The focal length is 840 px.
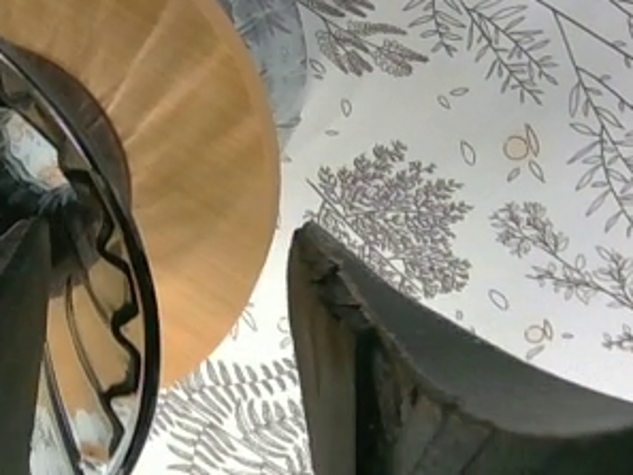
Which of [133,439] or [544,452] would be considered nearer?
[544,452]

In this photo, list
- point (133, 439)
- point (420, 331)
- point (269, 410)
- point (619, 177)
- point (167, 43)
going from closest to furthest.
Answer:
1. point (420, 331)
2. point (133, 439)
3. point (167, 43)
4. point (619, 177)
5. point (269, 410)

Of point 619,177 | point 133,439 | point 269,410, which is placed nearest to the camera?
point 133,439

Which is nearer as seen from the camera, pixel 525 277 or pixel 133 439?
pixel 133 439

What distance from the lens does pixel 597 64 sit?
0.830ft

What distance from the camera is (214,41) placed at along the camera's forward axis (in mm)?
155

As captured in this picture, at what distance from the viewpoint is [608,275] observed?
28.0cm

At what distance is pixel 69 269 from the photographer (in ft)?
0.58

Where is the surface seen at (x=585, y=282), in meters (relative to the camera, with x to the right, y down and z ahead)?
(0.083, 0.013, 0.282)

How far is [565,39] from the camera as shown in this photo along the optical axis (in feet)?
0.82

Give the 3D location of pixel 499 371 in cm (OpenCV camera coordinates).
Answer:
(1.8, 1.3, 8.9)

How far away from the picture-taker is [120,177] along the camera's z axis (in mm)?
169

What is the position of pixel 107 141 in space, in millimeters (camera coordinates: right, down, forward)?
(-43, -19, 166)

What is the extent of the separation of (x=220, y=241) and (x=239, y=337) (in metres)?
0.14

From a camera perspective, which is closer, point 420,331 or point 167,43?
point 420,331

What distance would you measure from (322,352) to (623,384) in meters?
0.20

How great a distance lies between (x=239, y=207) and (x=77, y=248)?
0.04 metres

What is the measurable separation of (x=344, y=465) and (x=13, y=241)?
0.201 feet

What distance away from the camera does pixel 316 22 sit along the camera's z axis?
25.8 cm

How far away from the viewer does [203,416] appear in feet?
1.07

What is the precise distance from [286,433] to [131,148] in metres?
0.18

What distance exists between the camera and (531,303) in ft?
0.94

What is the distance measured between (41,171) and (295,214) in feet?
0.36
